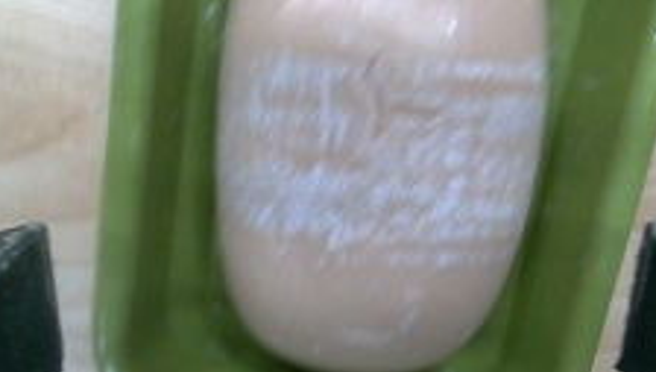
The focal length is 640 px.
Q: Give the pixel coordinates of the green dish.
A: (156, 244)
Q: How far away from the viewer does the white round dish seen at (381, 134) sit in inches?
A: This image doesn't seem to have a white round dish in it.
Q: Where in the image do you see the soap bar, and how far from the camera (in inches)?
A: (385, 112), 3.7 inches
